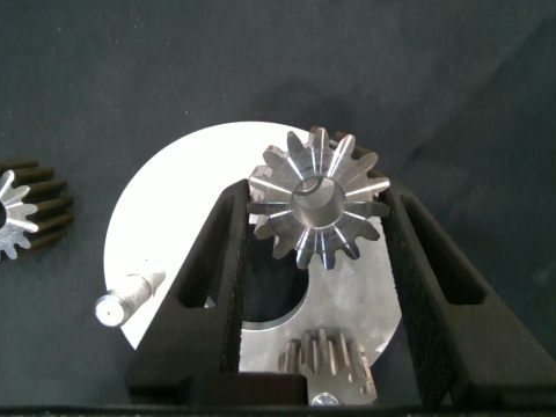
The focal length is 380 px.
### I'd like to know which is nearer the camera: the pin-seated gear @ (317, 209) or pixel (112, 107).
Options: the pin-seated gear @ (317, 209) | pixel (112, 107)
the pin-seated gear @ (317, 209)

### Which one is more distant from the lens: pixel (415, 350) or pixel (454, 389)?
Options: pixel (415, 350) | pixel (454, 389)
pixel (415, 350)

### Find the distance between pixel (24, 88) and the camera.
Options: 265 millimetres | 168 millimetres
168 millimetres

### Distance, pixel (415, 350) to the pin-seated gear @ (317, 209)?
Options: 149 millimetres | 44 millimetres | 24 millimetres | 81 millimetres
44 millimetres

